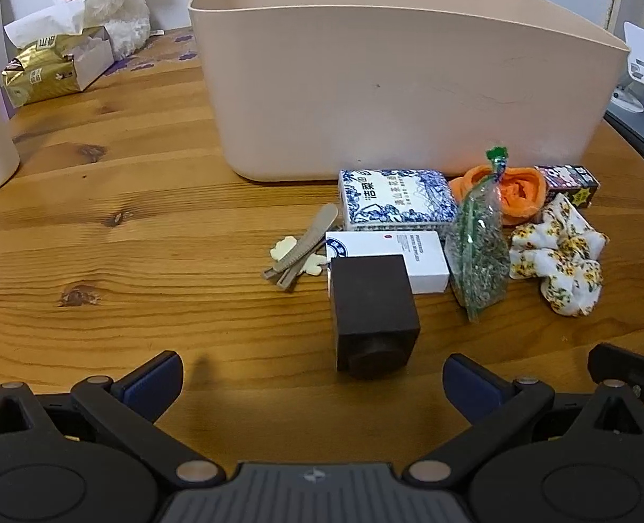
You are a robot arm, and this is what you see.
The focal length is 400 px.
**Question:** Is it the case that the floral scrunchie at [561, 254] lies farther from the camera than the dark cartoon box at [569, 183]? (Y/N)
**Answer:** N.

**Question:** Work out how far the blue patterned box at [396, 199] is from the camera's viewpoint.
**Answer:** 21.0 cm.

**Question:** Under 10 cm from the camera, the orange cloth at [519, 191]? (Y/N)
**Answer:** N.

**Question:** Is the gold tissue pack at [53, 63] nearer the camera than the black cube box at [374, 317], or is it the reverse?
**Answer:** The black cube box.

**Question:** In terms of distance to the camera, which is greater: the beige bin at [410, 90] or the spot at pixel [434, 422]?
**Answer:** The beige bin at [410, 90].

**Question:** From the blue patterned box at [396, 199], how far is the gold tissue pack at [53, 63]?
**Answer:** 45.4 cm.

